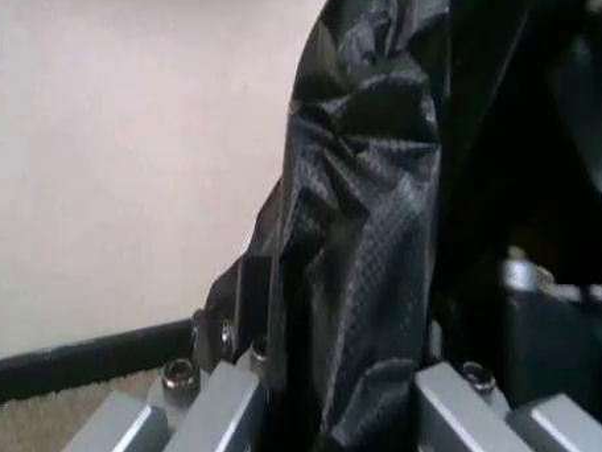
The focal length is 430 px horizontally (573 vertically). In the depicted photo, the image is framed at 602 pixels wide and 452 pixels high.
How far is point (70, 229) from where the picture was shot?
1.409 feet

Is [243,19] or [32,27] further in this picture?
[243,19]

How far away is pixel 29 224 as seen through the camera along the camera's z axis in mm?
406

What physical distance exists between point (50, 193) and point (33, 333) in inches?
5.51

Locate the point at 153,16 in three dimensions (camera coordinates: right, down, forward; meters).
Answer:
(-0.136, -0.145, 0.386)

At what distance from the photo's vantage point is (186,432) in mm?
71

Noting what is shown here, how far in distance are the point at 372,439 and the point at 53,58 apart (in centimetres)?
38.8

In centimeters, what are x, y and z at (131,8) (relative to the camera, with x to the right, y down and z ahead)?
(-15.3, -14.6, 37.4)

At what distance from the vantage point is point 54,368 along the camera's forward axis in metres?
0.48

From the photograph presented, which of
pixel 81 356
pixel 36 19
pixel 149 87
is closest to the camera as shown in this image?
pixel 36 19

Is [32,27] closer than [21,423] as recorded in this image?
Yes

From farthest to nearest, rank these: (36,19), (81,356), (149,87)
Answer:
(81,356) > (149,87) > (36,19)

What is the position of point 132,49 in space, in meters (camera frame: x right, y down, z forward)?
(-0.158, -0.123, 0.388)

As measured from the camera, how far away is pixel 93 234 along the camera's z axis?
17.45 inches

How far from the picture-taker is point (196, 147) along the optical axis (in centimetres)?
46.0

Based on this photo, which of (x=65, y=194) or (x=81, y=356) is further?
(x=81, y=356)

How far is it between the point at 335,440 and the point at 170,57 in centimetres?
38.5

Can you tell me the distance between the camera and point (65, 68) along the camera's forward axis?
367mm

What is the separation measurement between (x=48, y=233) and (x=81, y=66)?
0.456ft

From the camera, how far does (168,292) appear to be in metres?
0.52

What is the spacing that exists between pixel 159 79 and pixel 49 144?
0.375 ft

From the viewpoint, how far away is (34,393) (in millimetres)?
480

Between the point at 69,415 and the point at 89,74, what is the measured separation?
0.30 m
